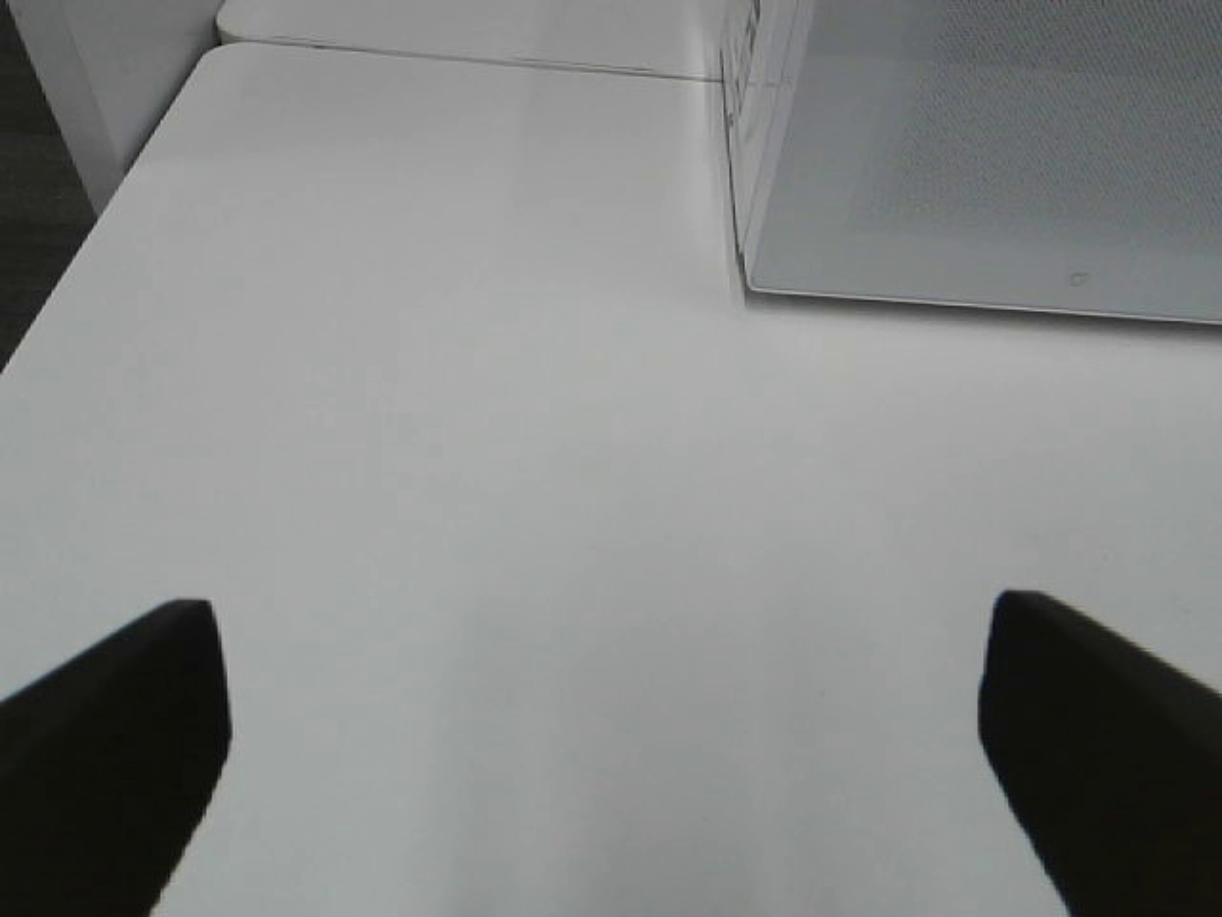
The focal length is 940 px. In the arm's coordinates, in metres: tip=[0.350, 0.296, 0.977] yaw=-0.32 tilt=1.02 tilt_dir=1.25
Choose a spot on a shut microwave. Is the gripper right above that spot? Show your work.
Shut microwave: pixel (993, 155)
Where the gripper would land: below the picture
Error right in the picture ≈ 0.187 m
Error up in the picture ≈ 0.325 m
Picture right, in the arm's axes = (cos(yaw), sin(yaw)) = (cos(-0.32), sin(-0.32)) = (0.949, -0.315)
Picture up, in the arm's axes = (-sin(yaw), cos(yaw)) = (0.315, 0.949)
Move = error right * picture right + error up * picture up = 0.187 * (0.949, -0.315) + 0.325 * (0.315, 0.949) = (0.280, 0.250) m
Target = tip + move = (0.350, 0.296) + (0.280, 0.250) = (0.630, 0.546) m
Distance to move = sqrt(0.280^2 + 0.250^2) = 0.375 m
Lined up (within 0.02 m)? 0.375 >= 0.02, so no
